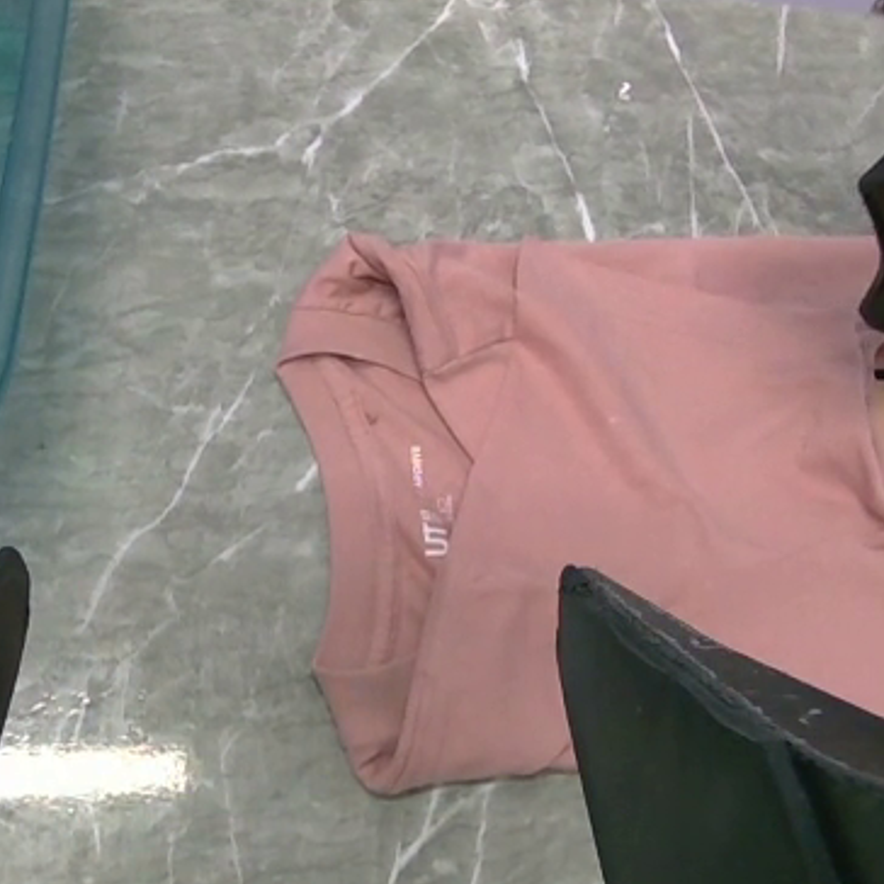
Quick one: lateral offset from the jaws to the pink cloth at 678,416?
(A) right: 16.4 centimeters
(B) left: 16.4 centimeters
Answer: (A) right: 16.4 centimeters
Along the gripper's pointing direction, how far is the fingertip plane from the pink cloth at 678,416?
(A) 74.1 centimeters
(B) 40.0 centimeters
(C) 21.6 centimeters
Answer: (C) 21.6 centimeters
